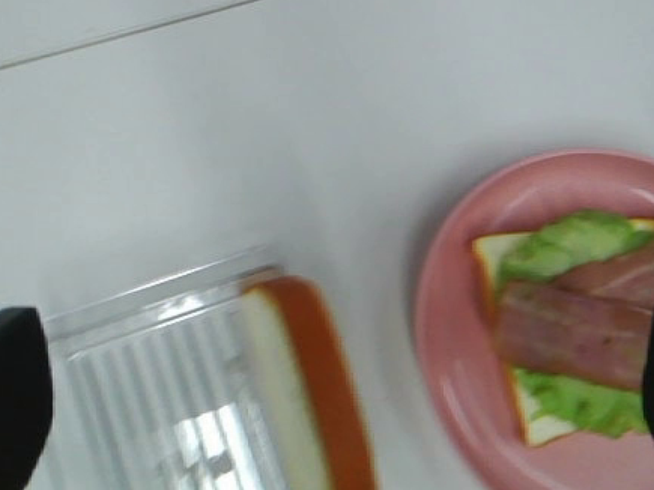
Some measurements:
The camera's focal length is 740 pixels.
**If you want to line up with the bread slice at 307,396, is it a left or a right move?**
left

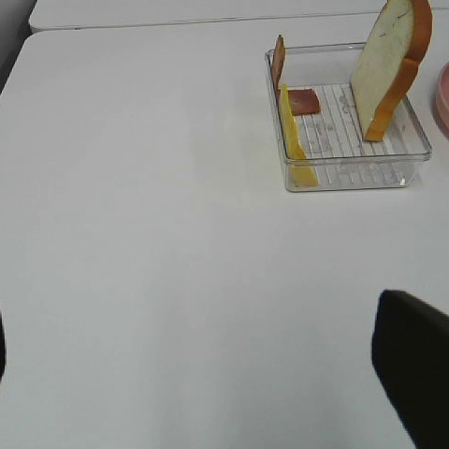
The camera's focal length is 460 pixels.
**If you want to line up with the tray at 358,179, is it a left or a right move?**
right

